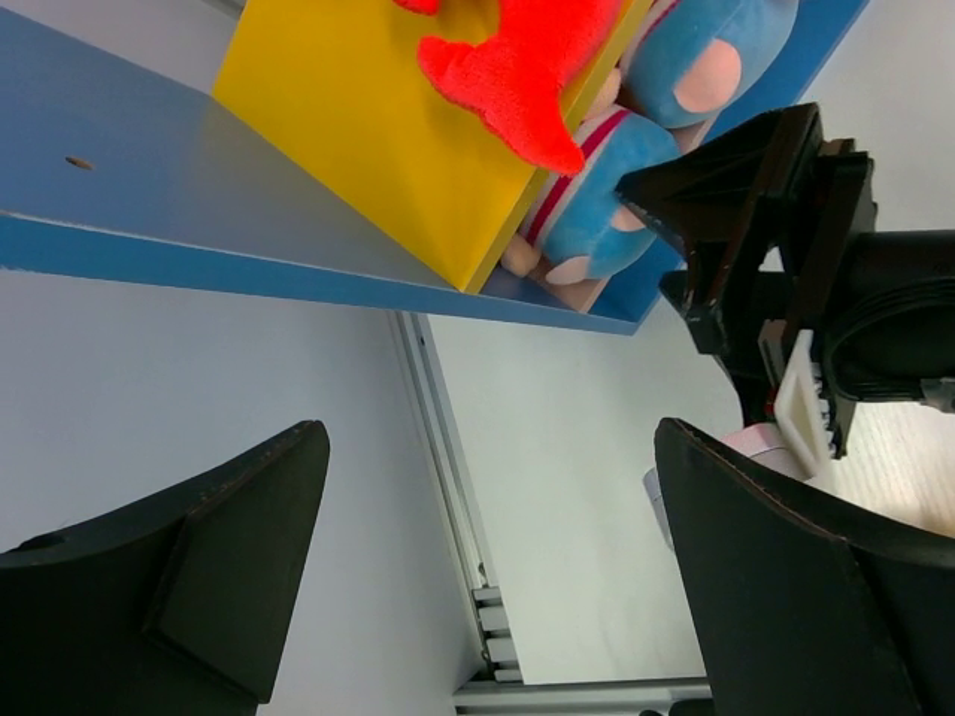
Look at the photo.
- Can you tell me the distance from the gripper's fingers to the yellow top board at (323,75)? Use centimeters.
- 21.4 centimeters
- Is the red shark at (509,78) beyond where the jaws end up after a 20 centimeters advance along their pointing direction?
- No
